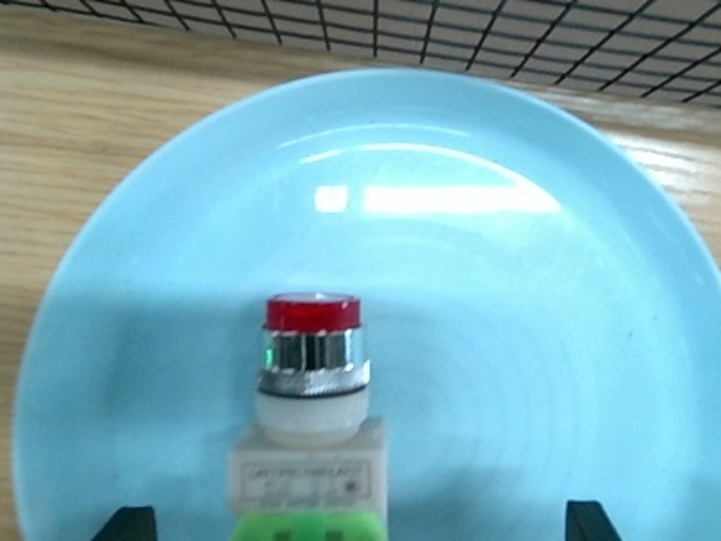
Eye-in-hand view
Input: For the part of the pale blue plate located at (584, 341) to be kept by the crop, which half of the frame should be trimmed off, left or right?
Output: Left
Input: Would the centre of the photo get closer to the pale blue plate located at (584, 341) if the pale blue plate located at (584, 341) were nudged slightly rightward?
Output: No
